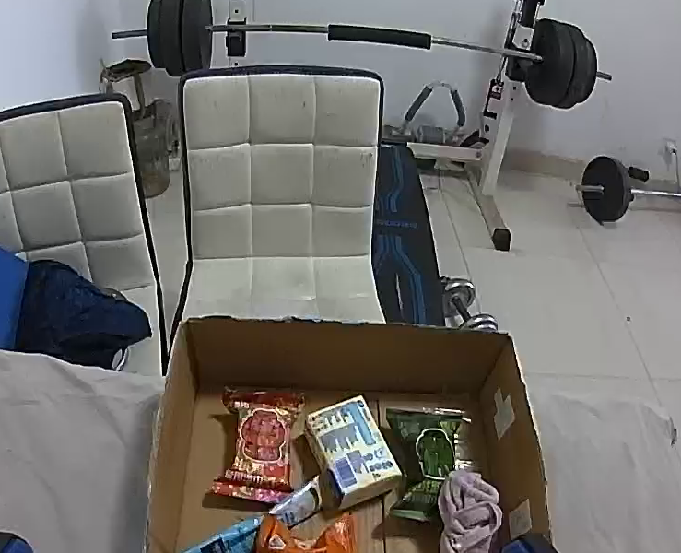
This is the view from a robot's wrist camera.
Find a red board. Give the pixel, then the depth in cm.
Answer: I don't see the red board anywhere in the frame.
